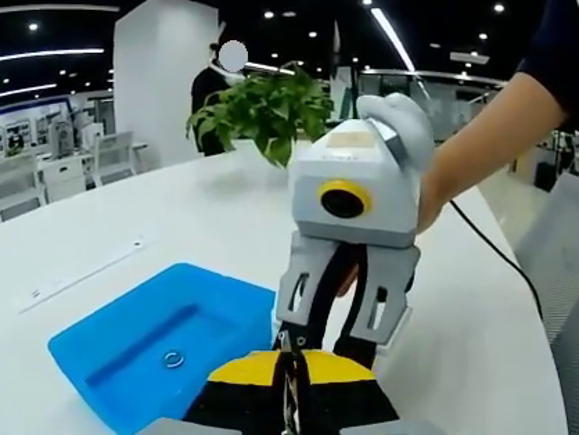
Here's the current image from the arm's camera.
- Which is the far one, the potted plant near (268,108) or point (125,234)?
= potted plant near (268,108)
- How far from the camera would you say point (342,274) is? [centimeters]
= 19
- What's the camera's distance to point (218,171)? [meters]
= 1.04
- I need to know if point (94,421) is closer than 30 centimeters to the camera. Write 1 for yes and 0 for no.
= 1
